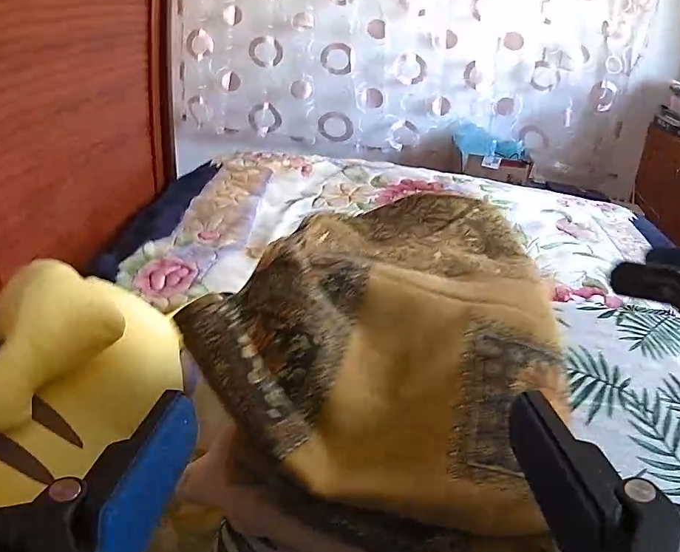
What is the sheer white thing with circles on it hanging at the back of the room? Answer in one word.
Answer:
Curtain
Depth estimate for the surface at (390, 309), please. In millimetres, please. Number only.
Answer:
221
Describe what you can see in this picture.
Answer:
A golden-brown patterned cloth is bunched up in front of your gripper over a bed with floral and leafy bedding, with a yellow plush toy on the left and a sheer curtain behind.
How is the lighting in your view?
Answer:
Bright daylight comes through the curtain at the back, washing out part of it.
